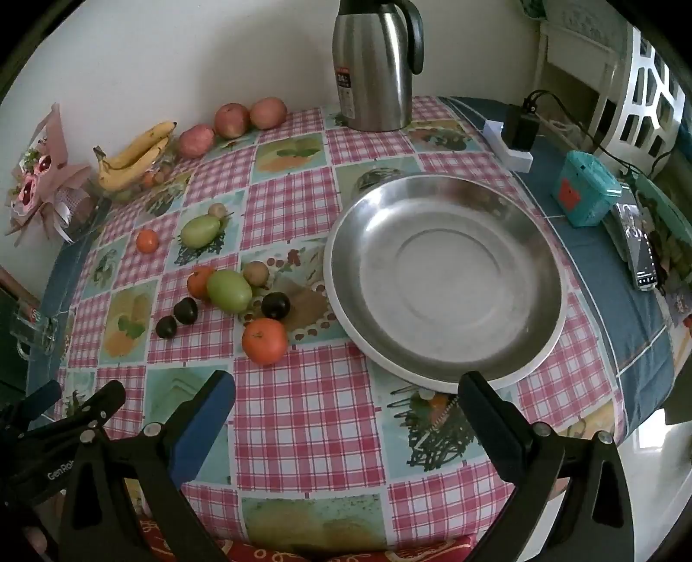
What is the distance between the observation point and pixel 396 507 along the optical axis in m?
0.15

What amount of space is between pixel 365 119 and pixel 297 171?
15.0cm

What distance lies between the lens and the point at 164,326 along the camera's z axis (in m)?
0.23

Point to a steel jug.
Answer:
[374, 65]

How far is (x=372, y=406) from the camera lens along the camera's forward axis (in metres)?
0.20

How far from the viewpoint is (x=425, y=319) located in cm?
22.4

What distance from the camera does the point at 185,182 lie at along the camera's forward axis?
0.38 m

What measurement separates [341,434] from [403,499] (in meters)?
0.07

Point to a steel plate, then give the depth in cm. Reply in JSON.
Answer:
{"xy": [446, 277], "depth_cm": 24.1}

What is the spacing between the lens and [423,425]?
0.596 ft

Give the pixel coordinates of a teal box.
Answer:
(586, 193)

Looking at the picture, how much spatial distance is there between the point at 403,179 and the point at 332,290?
152 millimetres

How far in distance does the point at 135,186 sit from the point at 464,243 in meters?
0.61

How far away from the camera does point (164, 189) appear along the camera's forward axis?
0.39m

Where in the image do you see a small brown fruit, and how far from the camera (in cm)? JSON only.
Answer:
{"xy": [255, 273], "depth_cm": 24.5}

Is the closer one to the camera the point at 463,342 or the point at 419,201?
the point at 463,342

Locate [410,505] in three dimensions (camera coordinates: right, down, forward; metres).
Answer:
(0.049, 0.154, 0.148)

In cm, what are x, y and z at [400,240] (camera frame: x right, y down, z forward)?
(5.7, -5.8, 26.5)

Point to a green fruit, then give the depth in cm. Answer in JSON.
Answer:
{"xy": [229, 291], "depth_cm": 22.5}

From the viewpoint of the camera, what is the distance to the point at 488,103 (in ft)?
1.39

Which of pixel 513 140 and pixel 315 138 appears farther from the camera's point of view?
pixel 315 138

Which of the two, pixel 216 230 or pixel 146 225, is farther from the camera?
pixel 146 225
